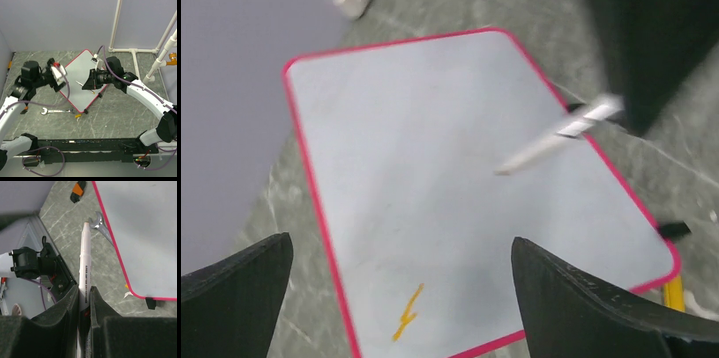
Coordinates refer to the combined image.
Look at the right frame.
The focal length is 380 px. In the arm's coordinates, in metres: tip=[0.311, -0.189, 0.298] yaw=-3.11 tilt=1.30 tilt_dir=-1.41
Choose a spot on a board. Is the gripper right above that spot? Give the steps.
Board: pixel (440, 182)
Spot straight below the gripper: (506, 298)
Offset right in the image ≈ -0.050 m
Offset up in the image ≈ 0.105 m
Image right, in the arm's axes = (cos(yaw), sin(yaw)) = (cos(-3.11), sin(-3.11)) = (-1.000, -0.032)
Image up, in the arm's axes = (-sin(yaw), cos(yaw)) = (0.032, -1.000)
Move = offset right · image right + offset up · image up = -0.050 · (-1.000, -0.032) + 0.105 · (0.032, -1.000) = (0.053, -0.103) m
Target = tip + move = (0.311, -0.189) + (0.053, -0.103) = (0.364, -0.292) m
Length of the move = √(0.053² + (-0.103)²) = 0.116 m
Lined up (within 0.02 m)? 0.116 ≥ 0.02, so no
